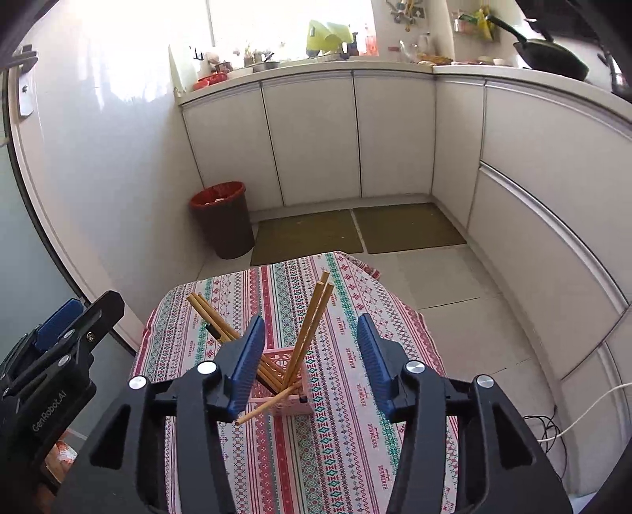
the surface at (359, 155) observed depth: 108 centimetres
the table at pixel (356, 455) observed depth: 26 centimetres
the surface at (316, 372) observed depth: 38 centimetres
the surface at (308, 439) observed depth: 29 centimetres
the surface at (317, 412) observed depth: 33 centimetres
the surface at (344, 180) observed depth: 117 centimetres
